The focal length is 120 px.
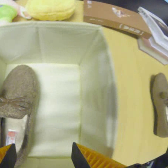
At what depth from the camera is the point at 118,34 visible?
0.423 meters

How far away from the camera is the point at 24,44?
0.188 meters

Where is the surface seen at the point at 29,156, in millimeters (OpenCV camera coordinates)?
(-117, 195, 214)

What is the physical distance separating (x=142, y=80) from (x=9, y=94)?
39.8 cm

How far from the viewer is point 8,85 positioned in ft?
0.639

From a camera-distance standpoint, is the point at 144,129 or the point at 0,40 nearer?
the point at 0,40

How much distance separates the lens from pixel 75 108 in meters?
0.280

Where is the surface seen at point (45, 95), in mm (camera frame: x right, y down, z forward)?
(-89, 29, 269)

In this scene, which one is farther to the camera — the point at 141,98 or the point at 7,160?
the point at 141,98

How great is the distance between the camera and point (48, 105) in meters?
0.264

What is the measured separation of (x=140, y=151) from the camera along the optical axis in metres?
0.323

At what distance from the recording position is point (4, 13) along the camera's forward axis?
0.766ft

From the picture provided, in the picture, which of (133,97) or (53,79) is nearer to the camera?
(53,79)

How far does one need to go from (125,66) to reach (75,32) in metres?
0.253

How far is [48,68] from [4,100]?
14.7 cm

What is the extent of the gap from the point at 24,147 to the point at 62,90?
6.67 inches

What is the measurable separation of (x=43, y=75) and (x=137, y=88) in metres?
0.290

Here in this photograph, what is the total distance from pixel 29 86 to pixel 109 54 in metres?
0.156

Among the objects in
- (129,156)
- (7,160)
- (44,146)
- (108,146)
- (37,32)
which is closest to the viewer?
(7,160)

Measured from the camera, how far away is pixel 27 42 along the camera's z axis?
18.5 centimetres

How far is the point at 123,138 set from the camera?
1.027 feet

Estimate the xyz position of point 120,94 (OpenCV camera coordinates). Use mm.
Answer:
(109, 32, 344)

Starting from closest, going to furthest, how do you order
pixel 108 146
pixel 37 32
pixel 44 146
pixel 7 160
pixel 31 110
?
1. pixel 7 160
2. pixel 108 146
3. pixel 37 32
4. pixel 31 110
5. pixel 44 146
